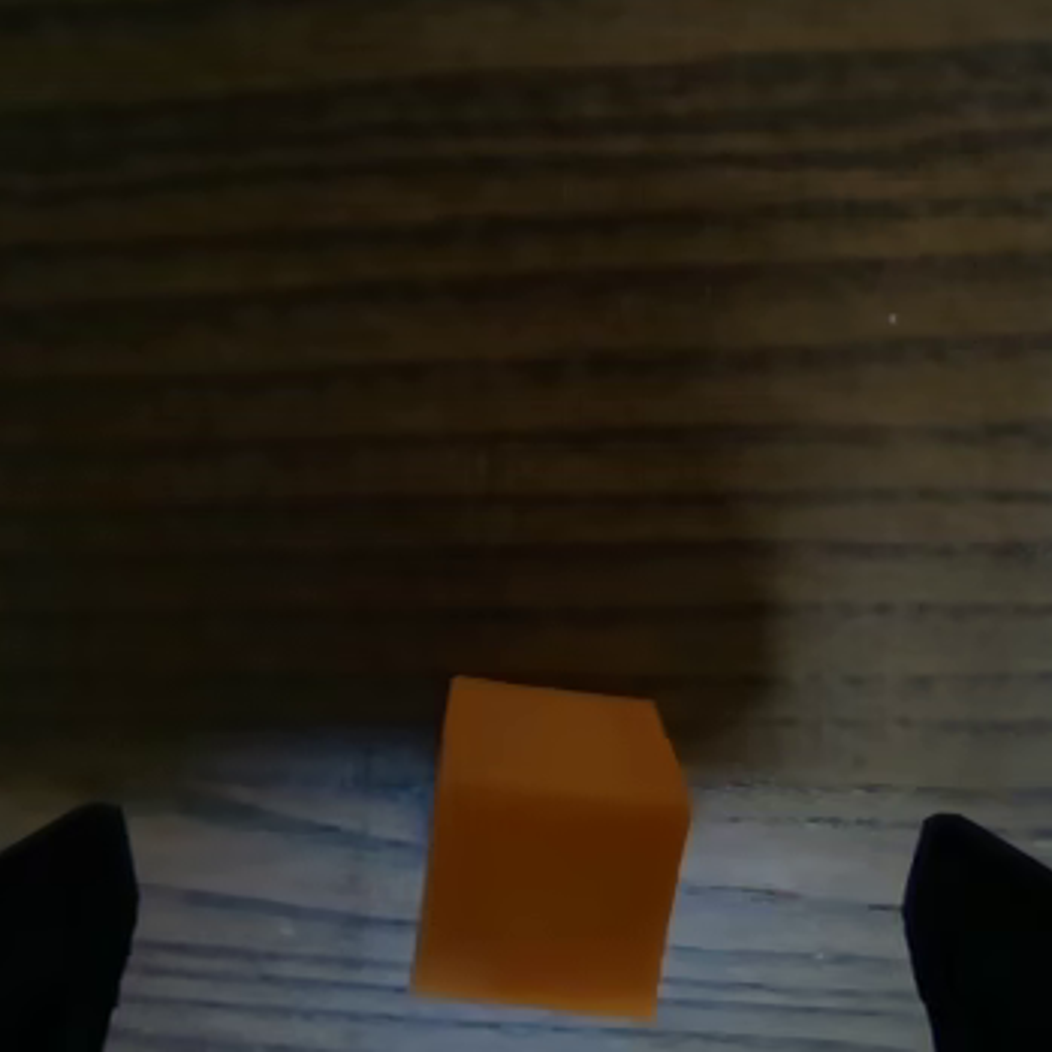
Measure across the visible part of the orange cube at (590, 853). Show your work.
Actual span ≈ 2.5 cm
Endpoints: (431, 834), (680, 864)
Span in pixels = √((680 - 431)² + (864 - 834)²) = 251 px
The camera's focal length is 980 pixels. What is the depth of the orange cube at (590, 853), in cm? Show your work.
Distance = focal length × actual span / span in pixels = 980 × 2.5 / 251 = 9.8 cm
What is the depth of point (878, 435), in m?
0.12
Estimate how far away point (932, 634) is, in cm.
12.3
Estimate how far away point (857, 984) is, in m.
0.13
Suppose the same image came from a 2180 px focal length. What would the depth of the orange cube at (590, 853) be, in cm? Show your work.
Distance = focal length × actual span / span in pixels = 2180 × 2.5 / 251 = 21.7 cm
